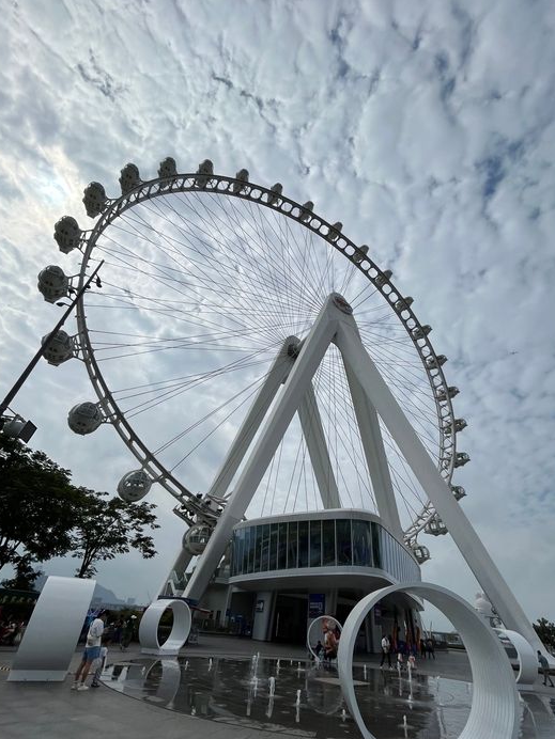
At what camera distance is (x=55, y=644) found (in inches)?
421

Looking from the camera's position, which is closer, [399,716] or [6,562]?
[399,716]

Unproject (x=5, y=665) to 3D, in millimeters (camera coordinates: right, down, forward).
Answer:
(-8287, 9092, 12884)

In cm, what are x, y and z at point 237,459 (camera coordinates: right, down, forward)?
(-384, 897, 4181)

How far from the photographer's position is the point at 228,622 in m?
40.9

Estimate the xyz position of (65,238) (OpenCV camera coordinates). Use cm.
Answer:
(-1181, -727, 2463)

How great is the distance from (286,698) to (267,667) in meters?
7.97

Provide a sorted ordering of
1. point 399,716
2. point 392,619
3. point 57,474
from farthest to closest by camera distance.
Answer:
point 392,619 > point 57,474 > point 399,716

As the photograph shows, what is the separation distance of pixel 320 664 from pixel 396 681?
535 centimetres

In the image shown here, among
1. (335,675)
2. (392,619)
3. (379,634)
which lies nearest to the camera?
(335,675)

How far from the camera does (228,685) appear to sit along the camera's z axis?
43.2 feet

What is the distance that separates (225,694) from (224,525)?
22.5 m

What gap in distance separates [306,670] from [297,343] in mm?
29410

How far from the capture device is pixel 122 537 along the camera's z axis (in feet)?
120

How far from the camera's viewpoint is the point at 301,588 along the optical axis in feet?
120

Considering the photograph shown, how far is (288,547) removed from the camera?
111ft

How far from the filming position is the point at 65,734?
6794 mm

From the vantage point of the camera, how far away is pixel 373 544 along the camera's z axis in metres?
31.7

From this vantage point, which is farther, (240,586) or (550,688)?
(240,586)

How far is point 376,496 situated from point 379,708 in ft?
105

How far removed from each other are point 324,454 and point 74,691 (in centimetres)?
3401

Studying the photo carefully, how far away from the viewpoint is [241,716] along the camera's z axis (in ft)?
30.1

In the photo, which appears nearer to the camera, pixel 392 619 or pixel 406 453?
pixel 406 453
